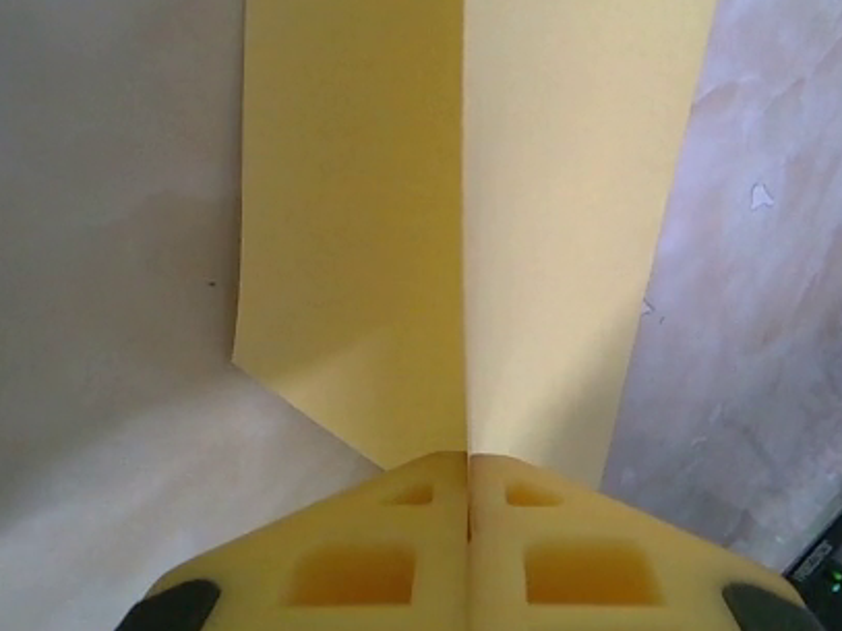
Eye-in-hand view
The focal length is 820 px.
Moving straight along its axis, the tool tip reaches the level of the yellow sheet located at (445,141) after 0.8 cm.
The vertical component of the yellow sheet located at (445,141)'s offset from the gripper axis, in the wrist image, is 4.1 cm up.
